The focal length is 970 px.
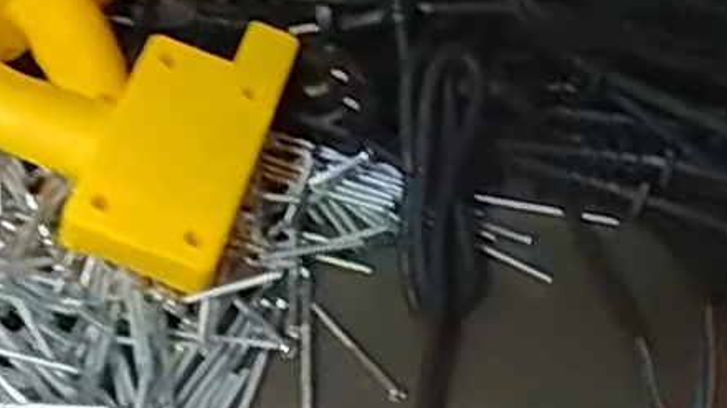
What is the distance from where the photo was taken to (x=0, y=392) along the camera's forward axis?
345 millimetres

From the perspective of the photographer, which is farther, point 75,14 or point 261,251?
point 75,14

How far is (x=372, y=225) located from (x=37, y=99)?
0.485ft

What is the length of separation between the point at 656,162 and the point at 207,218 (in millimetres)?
177

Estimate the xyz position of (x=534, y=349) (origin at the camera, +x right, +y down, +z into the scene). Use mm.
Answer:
(65, 55, 374)

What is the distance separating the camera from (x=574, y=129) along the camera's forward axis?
1.390ft

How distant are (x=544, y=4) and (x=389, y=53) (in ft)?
0.217

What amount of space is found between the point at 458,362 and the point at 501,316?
31 millimetres

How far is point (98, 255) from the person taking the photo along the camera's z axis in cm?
36.9

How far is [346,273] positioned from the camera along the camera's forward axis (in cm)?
40.2

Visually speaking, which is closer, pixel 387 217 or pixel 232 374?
pixel 232 374

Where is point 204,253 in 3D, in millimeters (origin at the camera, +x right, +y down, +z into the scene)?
(-60, 19, 362)

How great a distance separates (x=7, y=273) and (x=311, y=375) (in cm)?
12.6

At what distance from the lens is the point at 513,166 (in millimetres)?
422

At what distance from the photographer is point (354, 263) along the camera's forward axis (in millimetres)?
403

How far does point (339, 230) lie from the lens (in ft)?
1.373

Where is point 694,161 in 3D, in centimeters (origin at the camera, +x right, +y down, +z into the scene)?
(13.0, -1.7, 39.0)

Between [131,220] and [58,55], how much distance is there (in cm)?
10.6

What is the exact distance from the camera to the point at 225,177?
37.9 centimetres

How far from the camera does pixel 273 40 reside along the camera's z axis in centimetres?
42.4

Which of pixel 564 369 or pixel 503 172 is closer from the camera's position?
pixel 564 369
